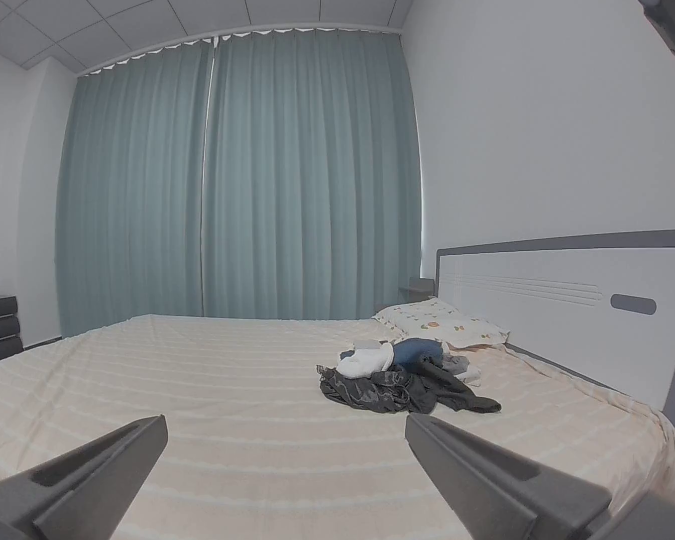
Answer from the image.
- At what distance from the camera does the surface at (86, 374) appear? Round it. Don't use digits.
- fifty-two centimetres
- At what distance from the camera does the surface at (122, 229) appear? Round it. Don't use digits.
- one hundred seventy-one centimetres
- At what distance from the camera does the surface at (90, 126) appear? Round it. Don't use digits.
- one hundred sixty-one centimetres
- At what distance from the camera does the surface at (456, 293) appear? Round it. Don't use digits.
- one hundred forty-seven centimetres
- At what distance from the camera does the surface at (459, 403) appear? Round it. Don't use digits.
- fifty-eight centimetres
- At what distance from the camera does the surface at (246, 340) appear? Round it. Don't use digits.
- one hundred eight centimetres
